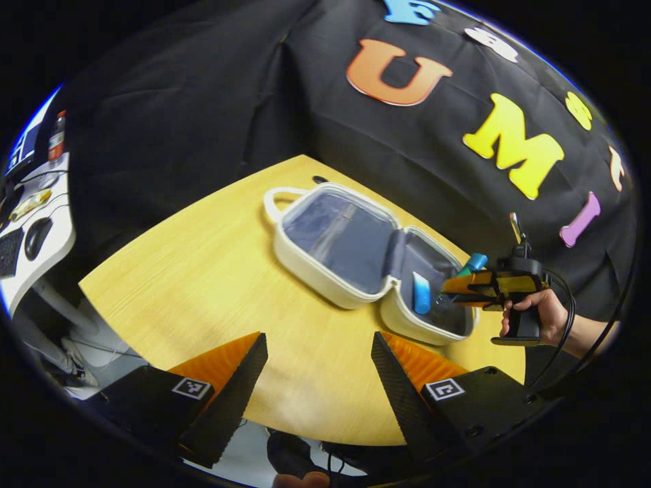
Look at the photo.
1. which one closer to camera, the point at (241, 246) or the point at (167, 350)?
The point at (167, 350), by the look of it.
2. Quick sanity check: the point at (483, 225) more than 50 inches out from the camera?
No
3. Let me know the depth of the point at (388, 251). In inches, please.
15.7 inches, roughly.
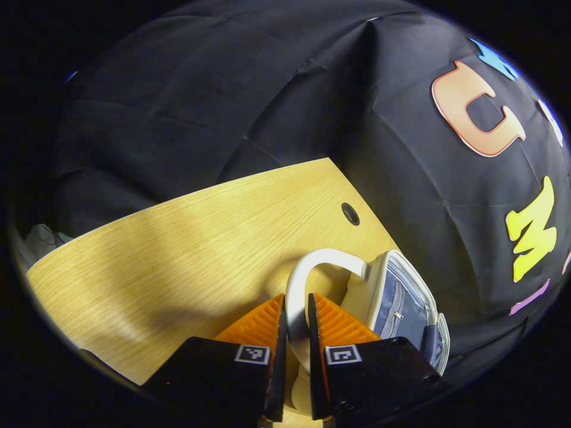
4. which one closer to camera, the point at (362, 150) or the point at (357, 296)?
The point at (357, 296), by the look of it.
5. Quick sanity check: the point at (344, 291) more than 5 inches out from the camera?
Yes
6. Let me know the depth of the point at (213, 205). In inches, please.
6.0 inches, roughly.
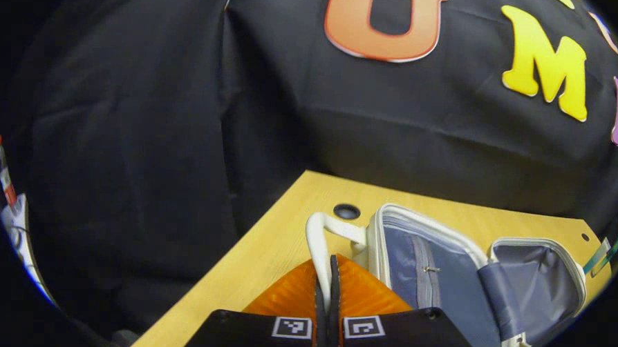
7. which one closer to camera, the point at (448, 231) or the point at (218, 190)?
The point at (448, 231), by the look of it.
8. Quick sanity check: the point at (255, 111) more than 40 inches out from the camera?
No
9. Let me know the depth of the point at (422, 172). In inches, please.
18.7 inches, roughly.
